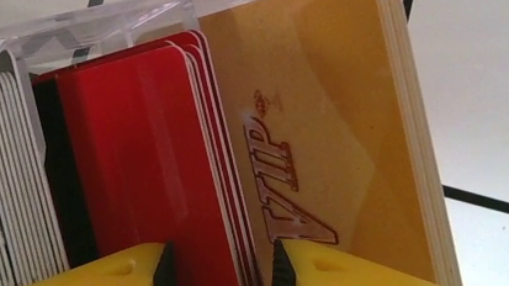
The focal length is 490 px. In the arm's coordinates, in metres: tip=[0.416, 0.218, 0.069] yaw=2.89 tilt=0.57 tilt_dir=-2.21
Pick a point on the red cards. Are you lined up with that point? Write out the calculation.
Red cards: pixel (142, 194)
Going straight down, the gripper lands at: (224, 267)
Gap right in the image ≈ -0.015 m
Gap up in the image ≈ 0.015 m
Image right, in the arm's axes = (cos(yaw), sin(yaw)) = (cos(2.89), sin(2.89)) = (-0.969, 0.249)
Image up, in the arm's axes = (-sin(yaw), cos(yaw)) = (-0.249, -0.969)
Move = gap right * image right + gap up * image up = -0.015 * (-0.969, 0.249) + 0.015 * (-0.249, -0.969) = (0.011, -0.018) m
New position = tip + move = (0.416, 0.218) + (0.011, -0.018) = (0.427, 0.200) m
Distance to move = sqrt(0.011^2 + (-0.018)^2) = 0.021 m
Lined up (within 0.02 m)? 0.021 >= 0.02, so no
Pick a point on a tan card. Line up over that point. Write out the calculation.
Tan card: pixel (325, 157)
Going straight down, the gripper lands at: (224, 267)
Gap right in the image ≈ 0.017 m
Gap up in the image ≈ 0.021 m
Image right, in the arm's axes = (cos(yaw), sin(yaw)) = (cos(2.89), sin(2.89)) = (-0.969, 0.249)
Image up, in the arm's axes = (-sin(yaw), cos(yaw)) = (-0.249, -0.969)
Move = gap right * image right + gap up * image up = 0.017 * (-0.969, 0.249) + 0.021 * (-0.249, -0.969) = (-0.022, -0.016) m
New position = tip + move = (0.416, 0.218) + (-0.022, -0.016) = (0.394, 0.202) m
Distance to move = sqrt((-0.022)^2 + (-0.016)^2) = 0.027 m
Lined up already (within 0.02 m)? 0.027 >= 0.02, so no
